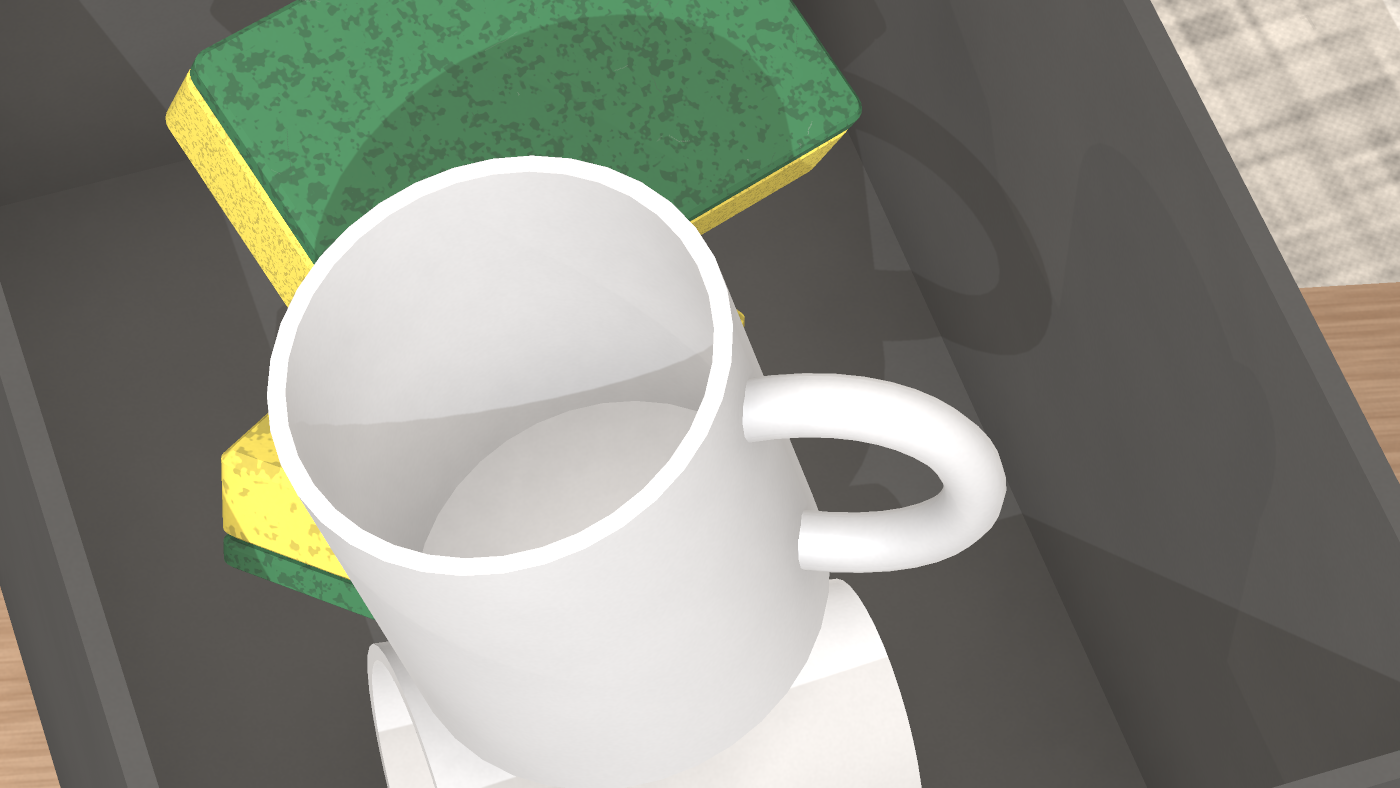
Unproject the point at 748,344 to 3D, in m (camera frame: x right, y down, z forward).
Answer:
(0.008, -0.008, 0.706)

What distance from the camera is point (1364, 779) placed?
664 mm

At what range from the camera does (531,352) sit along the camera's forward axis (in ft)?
2.493

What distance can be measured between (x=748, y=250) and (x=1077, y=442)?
0.366 ft

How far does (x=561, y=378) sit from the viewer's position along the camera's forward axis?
30.27 inches

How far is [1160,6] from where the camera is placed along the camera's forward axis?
0.970m

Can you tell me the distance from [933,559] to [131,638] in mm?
205

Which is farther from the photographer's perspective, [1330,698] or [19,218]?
[19,218]

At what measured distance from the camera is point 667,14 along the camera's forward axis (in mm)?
815

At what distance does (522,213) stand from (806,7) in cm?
23.9

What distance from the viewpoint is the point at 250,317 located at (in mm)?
912

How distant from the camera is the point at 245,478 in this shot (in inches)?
31.19

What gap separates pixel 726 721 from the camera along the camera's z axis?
73.8 cm

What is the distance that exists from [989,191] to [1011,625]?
0.086m

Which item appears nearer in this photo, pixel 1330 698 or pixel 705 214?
pixel 1330 698

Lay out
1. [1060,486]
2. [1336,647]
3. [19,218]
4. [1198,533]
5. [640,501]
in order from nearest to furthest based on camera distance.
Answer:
[640,501], [1336,647], [1198,533], [1060,486], [19,218]

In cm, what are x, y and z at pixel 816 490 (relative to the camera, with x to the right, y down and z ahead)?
(2.3, 1.9, 89.2)
